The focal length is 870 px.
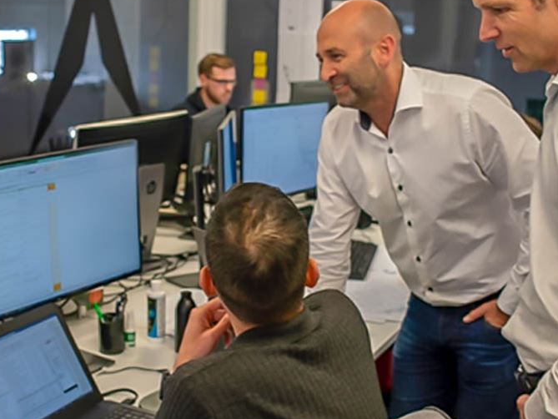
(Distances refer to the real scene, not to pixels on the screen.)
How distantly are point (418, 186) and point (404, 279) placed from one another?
293mm

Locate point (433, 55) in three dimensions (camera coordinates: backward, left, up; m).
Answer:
(-4.95, -0.86, 0.86)

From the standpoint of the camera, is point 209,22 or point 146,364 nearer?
point 146,364

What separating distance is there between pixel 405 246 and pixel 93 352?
84 cm

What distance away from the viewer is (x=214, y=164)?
288 centimetres

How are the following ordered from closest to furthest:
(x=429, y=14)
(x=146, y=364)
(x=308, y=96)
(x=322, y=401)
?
(x=322, y=401), (x=146, y=364), (x=308, y=96), (x=429, y=14)

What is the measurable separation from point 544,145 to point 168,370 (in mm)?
976

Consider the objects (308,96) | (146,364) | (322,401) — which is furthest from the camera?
(308,96)

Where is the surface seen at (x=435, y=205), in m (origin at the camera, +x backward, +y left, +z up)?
(-2.22, -0.39, 0.01)

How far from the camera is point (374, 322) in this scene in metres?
2.45

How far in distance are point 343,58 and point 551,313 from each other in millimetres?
887

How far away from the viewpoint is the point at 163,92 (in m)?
5.31

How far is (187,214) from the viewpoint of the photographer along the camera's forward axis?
3508 mm

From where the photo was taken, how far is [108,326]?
6.92ft

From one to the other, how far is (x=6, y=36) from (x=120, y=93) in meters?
0.90

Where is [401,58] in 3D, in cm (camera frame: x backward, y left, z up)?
(-234, -32, 40)

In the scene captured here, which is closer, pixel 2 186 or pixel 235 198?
pixel 235 198

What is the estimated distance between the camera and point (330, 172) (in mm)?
2380

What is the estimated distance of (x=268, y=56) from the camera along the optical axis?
210 inches

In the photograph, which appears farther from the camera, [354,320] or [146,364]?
[146,364]

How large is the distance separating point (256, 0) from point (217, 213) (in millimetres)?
4135

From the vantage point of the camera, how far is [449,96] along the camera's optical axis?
222 cm

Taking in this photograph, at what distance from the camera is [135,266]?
7.12 ft
